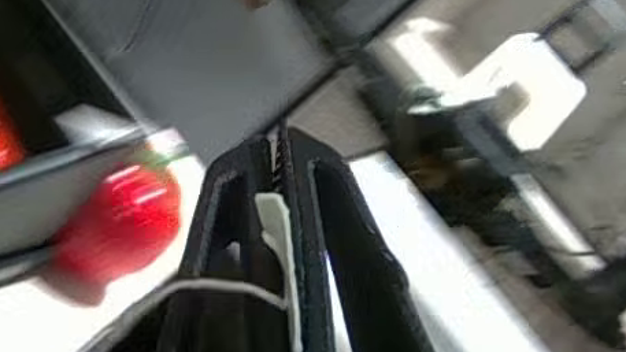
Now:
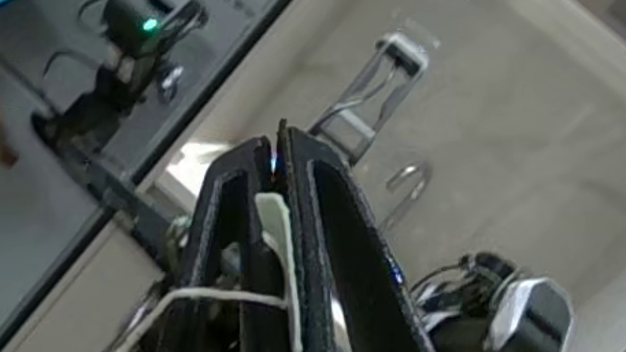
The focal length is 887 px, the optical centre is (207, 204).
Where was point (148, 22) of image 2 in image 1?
out of view
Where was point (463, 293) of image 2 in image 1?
out of view
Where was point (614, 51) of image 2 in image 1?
out of view
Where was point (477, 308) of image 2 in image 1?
out of view
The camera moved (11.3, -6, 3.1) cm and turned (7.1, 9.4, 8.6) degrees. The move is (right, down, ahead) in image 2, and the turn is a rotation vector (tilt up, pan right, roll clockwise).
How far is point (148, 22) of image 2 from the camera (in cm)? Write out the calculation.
In image 1: out of view, so can't triangulate
Estimated depth ≈ 115.3 cm
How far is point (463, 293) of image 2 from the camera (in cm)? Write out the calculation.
In image 1: out of view, so can't triangulate
Estimated depth ≈ 132.5 cm
